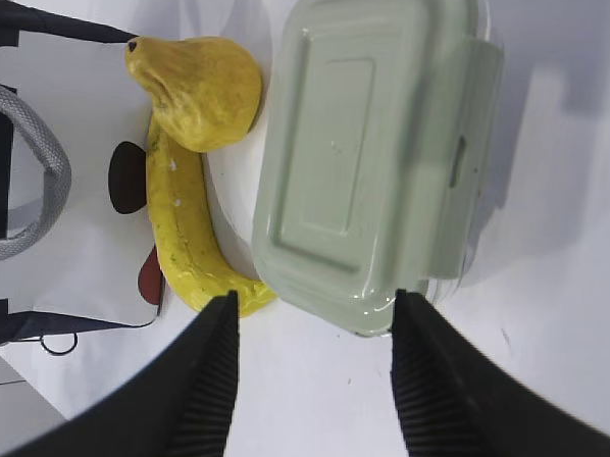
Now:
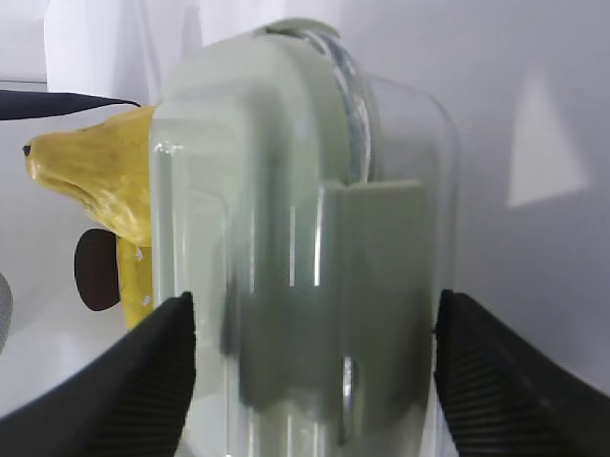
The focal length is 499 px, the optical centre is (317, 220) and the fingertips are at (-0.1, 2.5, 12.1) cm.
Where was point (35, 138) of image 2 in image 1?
[140, 37]
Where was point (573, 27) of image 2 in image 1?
out of view
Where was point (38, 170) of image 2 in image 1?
[138, 64]
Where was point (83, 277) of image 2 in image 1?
[113, 183]
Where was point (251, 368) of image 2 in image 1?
[405, 137]
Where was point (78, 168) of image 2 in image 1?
[169, 69]
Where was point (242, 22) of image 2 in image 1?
out of view
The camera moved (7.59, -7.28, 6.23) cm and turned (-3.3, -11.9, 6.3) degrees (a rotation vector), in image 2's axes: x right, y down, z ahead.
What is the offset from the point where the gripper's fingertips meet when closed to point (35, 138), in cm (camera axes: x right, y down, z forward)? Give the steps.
Same point in image 1: (140, 37)
Lens distortion: small
With the camera's turn undone = (140, 37) rotated by (3.3, 11.9, -6.3) degrees = (228, 29)
Shift in x = 228 - 35 = 193 px
Pixels from centre = 228 - 317 = -89 px
Depth = (focal length · move right - pixels from centre · move ahead) / shift = (499 · 7.59 - (-89) · 6.23) / 193 = (3787.41 - (-554.47)) / 193 = 4341.88 / 193 = 22.5 cm
Right of the camera ≈ -12.6 cm
Down from the camera ≈ -3.6 cm
Offset = (right, down, depth) - fingertips = (-12.6, -3.6, 22.5) - (-0.1, 2.5, 12.1) = (-12.5, -6.1, 10.4) cm
If I closed now, would that point be between the fingertips? no
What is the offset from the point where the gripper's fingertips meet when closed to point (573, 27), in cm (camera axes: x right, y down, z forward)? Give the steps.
Same point in image 1: out of view, so can't triangulate
Depth by eye ≈ 10.4 cm
Right of the camera = (x - centre x) · depth / focal length = (573 - 317) · 10.4 / 499 = 5.3 cm
Down from the camera = (y - centre y) · depth / focal length = (27 - 220) · 10.4 / 499 = -4.0 cm
Offset = (right, down, depth) - fingertips = (5.3, -4.0, 10.4) - (-0.1, 2.5, 12.1) = (5.4, -6.5, -1.7) cm
If I closed now, would that point be between the fingertips? no
